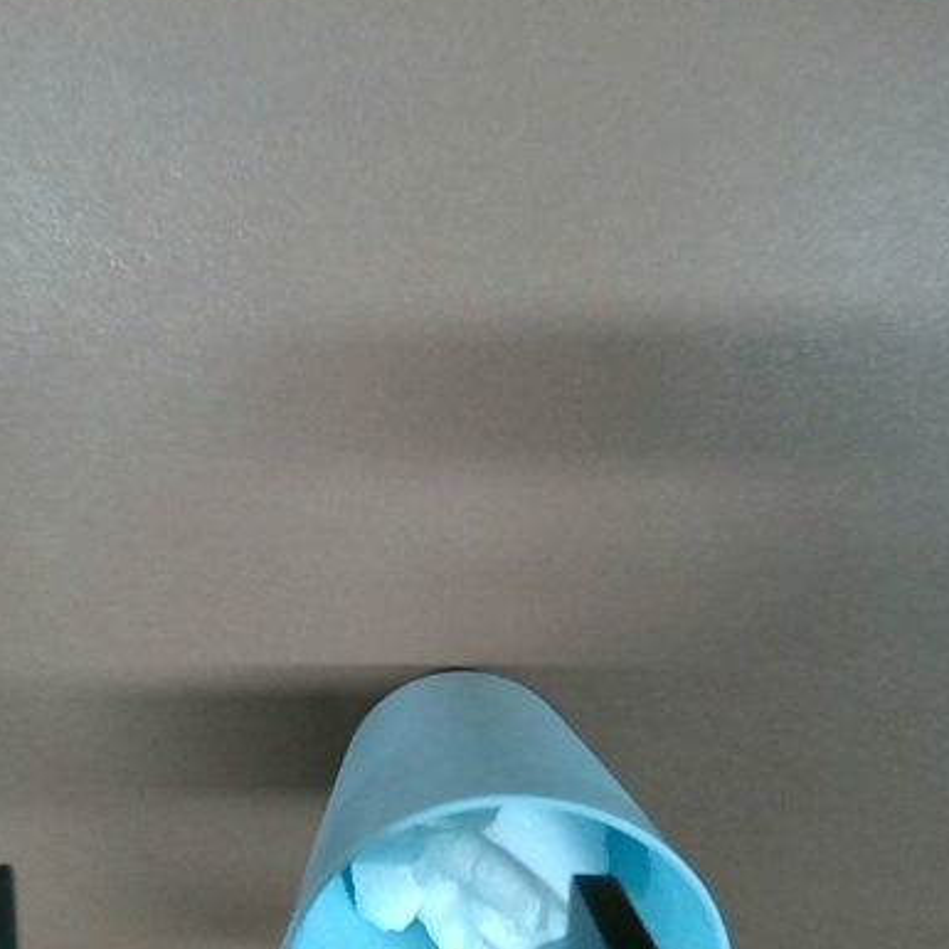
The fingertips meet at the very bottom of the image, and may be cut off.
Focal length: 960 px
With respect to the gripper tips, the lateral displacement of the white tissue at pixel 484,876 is 1.5in to the right.
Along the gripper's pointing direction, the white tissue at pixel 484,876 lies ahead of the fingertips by 1.2in.
